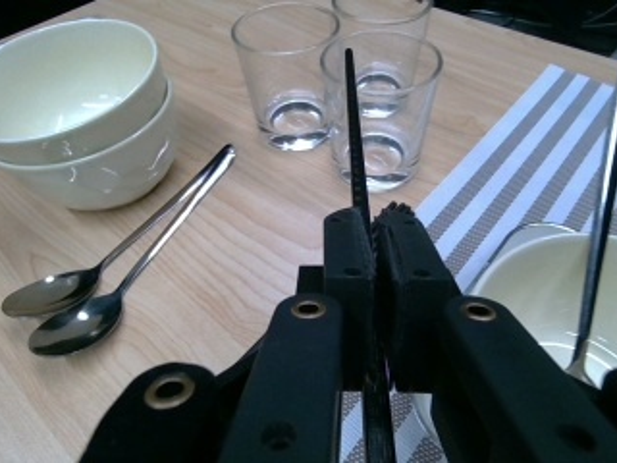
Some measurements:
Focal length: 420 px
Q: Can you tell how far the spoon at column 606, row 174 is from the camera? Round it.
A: ~0.17 m.
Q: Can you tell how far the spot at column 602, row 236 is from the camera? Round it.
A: ~0.17 m.
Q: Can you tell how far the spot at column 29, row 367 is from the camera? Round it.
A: ~0.24 m.
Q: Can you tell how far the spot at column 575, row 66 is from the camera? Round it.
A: ~0.37 m.
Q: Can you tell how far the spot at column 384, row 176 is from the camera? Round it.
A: ~0.29 m.
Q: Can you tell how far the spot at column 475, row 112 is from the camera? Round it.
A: ~0.34 m.
